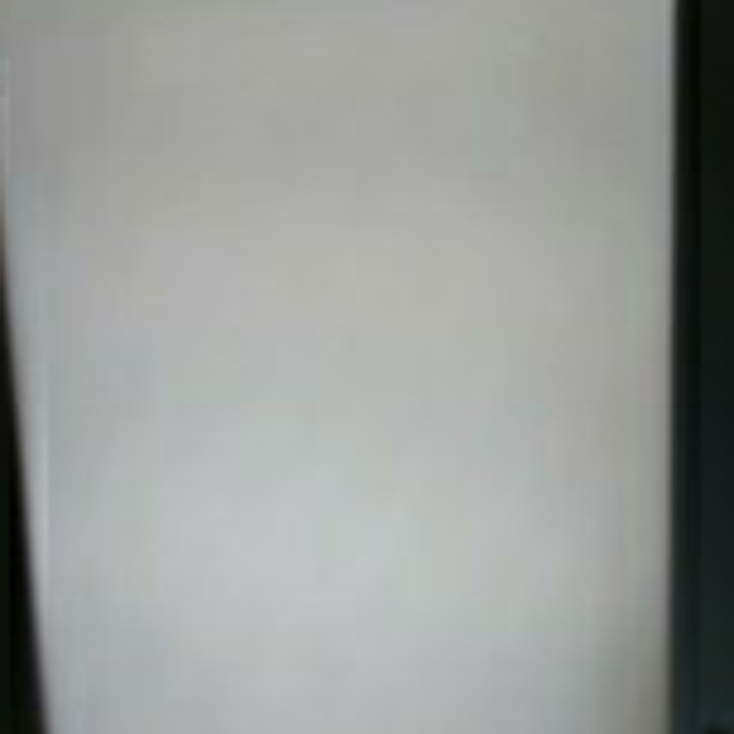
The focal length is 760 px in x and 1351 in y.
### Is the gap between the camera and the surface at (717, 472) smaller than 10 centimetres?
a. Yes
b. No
b

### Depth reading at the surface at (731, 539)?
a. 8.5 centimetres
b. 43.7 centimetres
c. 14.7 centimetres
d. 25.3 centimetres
d

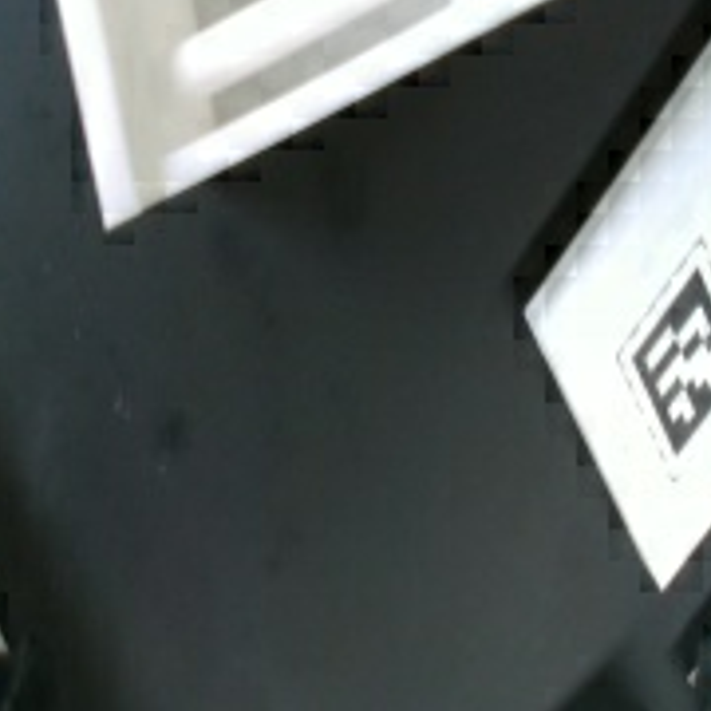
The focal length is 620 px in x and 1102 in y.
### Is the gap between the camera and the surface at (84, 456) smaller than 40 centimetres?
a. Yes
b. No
a

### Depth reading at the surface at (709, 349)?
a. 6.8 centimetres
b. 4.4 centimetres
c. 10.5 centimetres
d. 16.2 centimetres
d

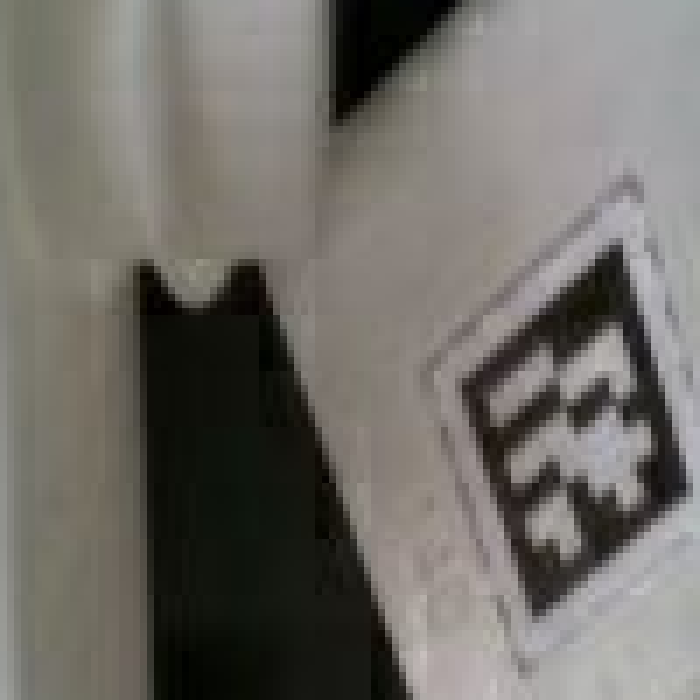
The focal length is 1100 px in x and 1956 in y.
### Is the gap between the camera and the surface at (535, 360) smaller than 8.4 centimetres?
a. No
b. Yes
a

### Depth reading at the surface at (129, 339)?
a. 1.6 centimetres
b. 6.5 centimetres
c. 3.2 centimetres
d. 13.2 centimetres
d

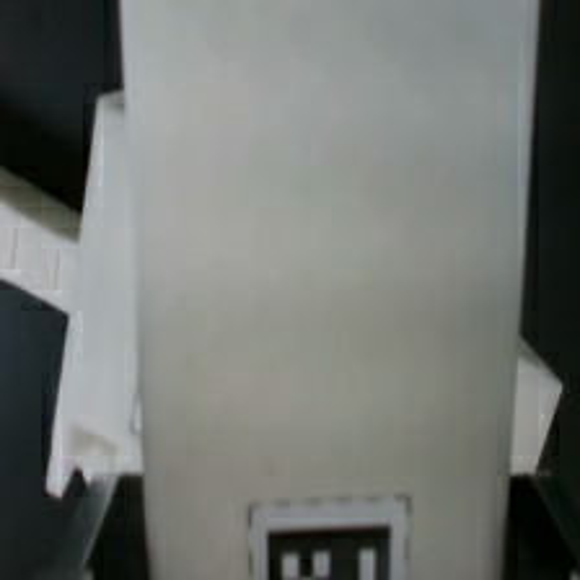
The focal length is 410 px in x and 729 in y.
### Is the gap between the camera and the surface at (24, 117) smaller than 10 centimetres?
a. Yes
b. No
b

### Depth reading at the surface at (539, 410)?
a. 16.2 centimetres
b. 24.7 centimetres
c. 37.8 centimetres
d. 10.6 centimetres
d

